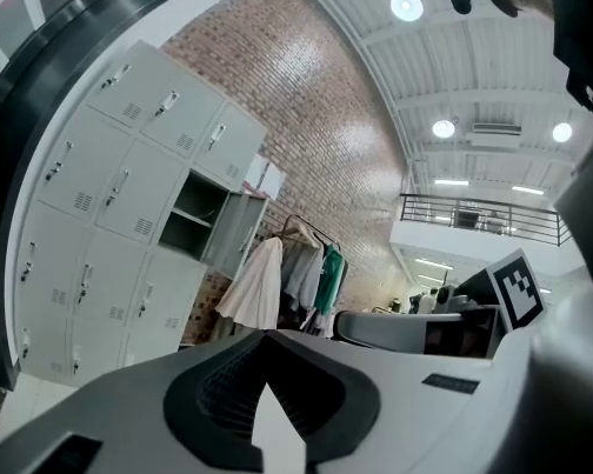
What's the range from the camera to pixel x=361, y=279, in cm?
around 365.7 centimeters

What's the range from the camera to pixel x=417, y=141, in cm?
around 487.7 centimeters

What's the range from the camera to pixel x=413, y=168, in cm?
around 571.8 centimeters

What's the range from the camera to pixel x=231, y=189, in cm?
around 89.8 centimeters

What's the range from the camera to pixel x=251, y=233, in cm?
around 77.7 centimeters

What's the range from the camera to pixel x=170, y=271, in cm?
around 71.7 centimeters

